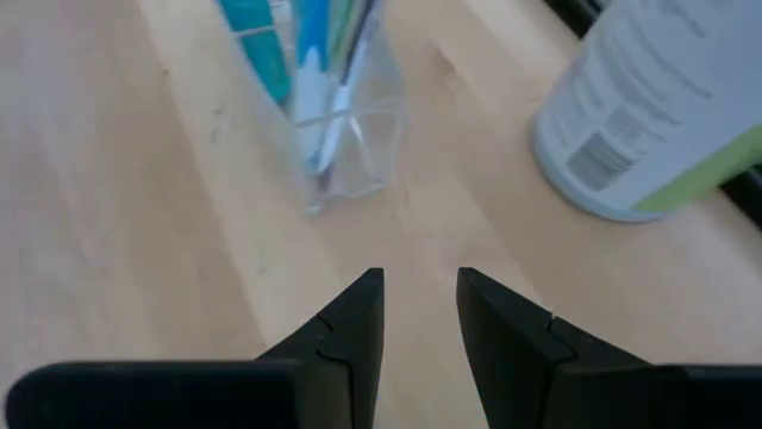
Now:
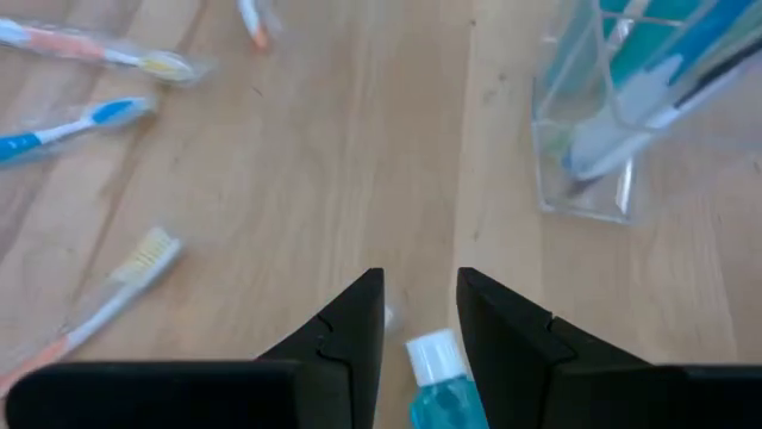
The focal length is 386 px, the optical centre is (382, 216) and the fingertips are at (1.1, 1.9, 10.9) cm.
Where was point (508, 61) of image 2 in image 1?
[218, 96]
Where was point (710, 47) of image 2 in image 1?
[329, 33]
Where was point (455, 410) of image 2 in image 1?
out of view
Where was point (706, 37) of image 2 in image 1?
[318, 27]
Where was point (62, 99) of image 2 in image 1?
out of view
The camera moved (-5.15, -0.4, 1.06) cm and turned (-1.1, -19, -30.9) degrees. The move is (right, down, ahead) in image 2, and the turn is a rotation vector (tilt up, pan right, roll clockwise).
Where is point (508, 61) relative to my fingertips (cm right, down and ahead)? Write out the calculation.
Same point in image 1: (218, 96)
Lens distortion: small
Corrected for the turn = (218, 96) rotated by (1.1, 19, 30.9) degrees = (429, 63)
Shift in x = 429 - 508 = -79 px
Pixels from centre = 429 - 382 = 47 px
Depth = (focal length * move right - pixels from centre * move ahead) / shift = (386 * (-5.15) - 47 * 1.06) / (-79) = (-1987.9 - 49.82) / (-79) = -2037.72 / (-79) = 25.8 cm
Right of the camera ~ 8.5 cm
Down from the camera ~ -10.5 cm
Offset = (right, down, depth) - fingertips = (8.5, -10.5, 25.8) - (1.1, 1.9, 10.9) = (7.4, -12.4, 14.9) cm
Between the fingers? no
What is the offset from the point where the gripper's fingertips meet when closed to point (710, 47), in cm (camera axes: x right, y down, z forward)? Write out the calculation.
Same point in image 1: (329, 33)
Lens distortion: small
Corrected for the turn = (329, 33) rotated by (1.1, 19, 30.9) degrees = (564, 48)
Shift in x = 564 - 710 = -146 px
Pixels from centre = 564 - 382 = 182 px
Depth = (focal length * move right - pixels from centre * move ahead) / shift = (386 * (-5.15) - 182 * 1.06) / (-146) = (-1987.9 - 192.92) / (-146) = -2180.82 / (-146) = 14.9 cm
Right of the camera ~ 12.8 cm
Down from the camera ~ -6.6 cm
Offset = (right, down, depth) - fingertips = (12.8, -6.6, 14.9) - (1.1, 1.9, 10.9) = (11.7, -8.5, 4.0) cm
Between the fingers? no
